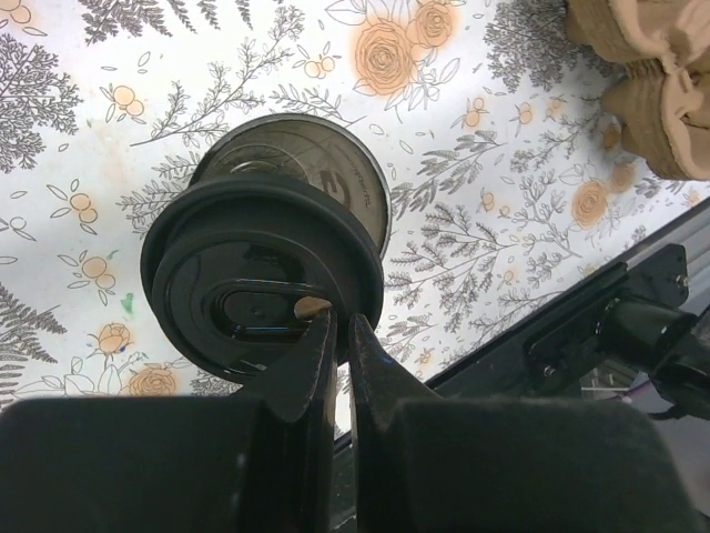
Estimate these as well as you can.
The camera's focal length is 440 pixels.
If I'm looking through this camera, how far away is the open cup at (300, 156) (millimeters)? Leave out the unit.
178
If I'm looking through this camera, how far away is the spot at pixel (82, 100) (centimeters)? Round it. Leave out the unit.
22
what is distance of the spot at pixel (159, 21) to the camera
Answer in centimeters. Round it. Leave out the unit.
22
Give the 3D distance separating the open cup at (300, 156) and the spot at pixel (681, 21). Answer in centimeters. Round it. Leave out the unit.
27
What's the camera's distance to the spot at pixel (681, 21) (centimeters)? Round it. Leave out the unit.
27
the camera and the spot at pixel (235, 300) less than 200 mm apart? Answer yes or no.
Yes
